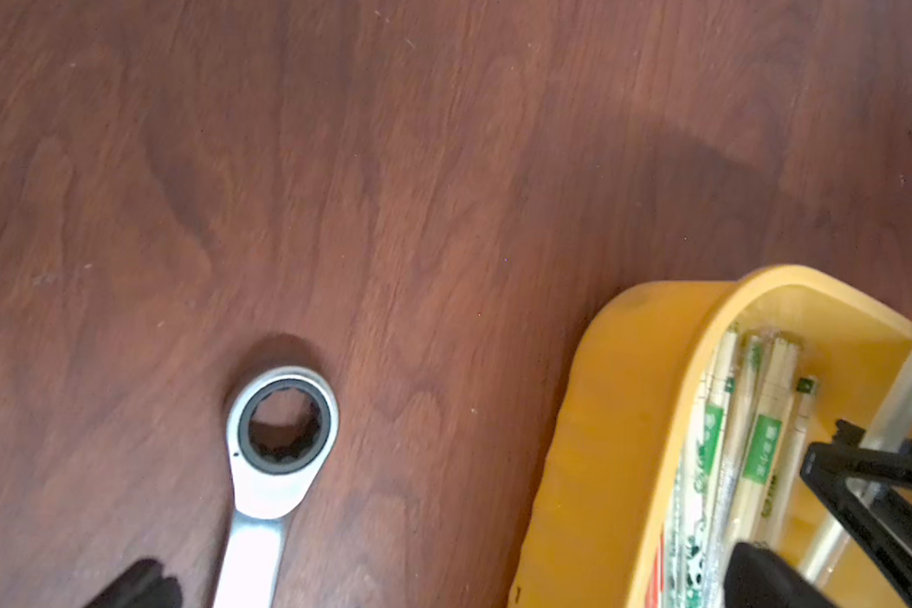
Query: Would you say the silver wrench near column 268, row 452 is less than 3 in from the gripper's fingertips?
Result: nope
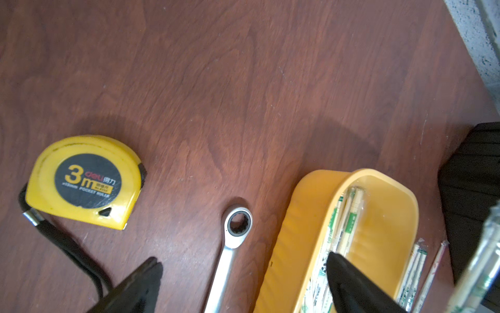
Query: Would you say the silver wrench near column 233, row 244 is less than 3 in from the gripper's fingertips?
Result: nope
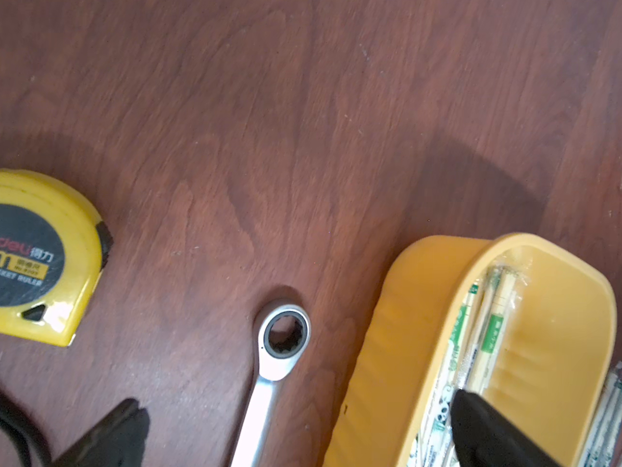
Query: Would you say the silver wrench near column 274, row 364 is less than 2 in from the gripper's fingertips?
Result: nope
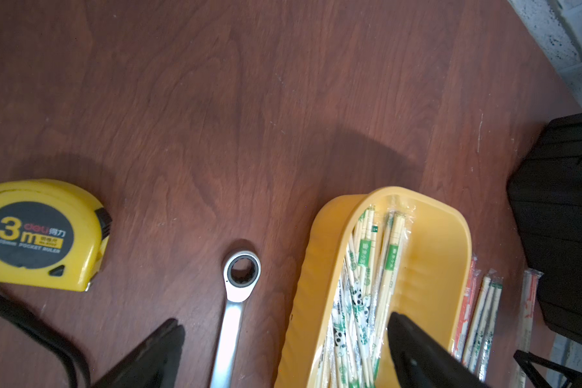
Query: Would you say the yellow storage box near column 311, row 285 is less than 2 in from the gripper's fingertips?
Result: nope
